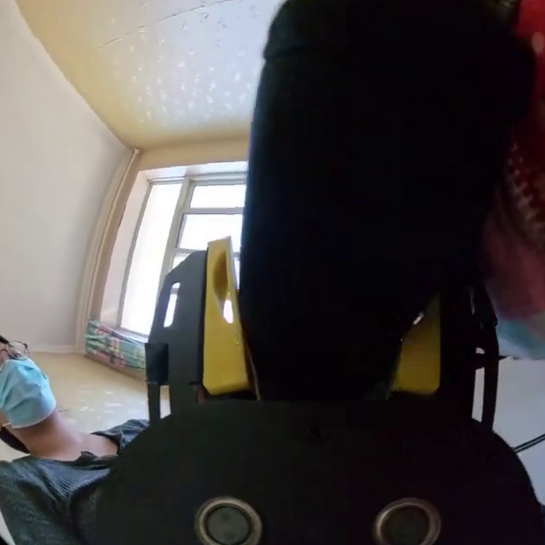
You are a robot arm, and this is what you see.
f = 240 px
| the point at <161, 220> depth from viewpoint | 2.3 m |
| the point at <165, 64> camera distance | 1.2 m |
| 3D dist the point at <161, 220> to the point at <129, 347> | 1.2 m |
| sensor-to-point at <137, 183> distance | 2.2 m |
| the point at <129, 347> depth (from camera) | 1.7 m |
| the point at <152, 299> ↔ the point at <215, 127> distance | 1.6 m |
| deeper object, the point at <215, 127> vs the point at <197, 208> | The point at <197, 208> |
| measured distance the point at <137, 183> to the point at <165, 64> | 1.3 m |
